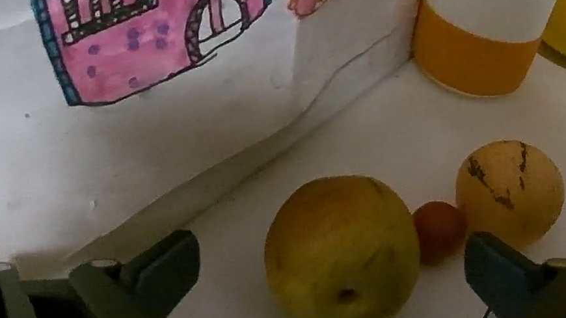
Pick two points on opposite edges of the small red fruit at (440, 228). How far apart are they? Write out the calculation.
Real span ≈ 2.4 cm
Opposite edges: (436, 201), (446, 259)
Span in the image = √((446 - 436)² + (259 - 201)²) = 59 px
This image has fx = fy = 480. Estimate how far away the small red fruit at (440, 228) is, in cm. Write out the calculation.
Depth = focal length · real span / span in the image = 480 · 2.4 / 59 = 19.5 cm
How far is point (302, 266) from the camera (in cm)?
13.5
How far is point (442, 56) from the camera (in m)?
0.279
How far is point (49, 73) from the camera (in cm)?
10.6
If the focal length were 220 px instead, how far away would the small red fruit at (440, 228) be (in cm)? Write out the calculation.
Depth = focal length · real span / span in the image = 220 · 2.4 / 59 = 8.9 cm
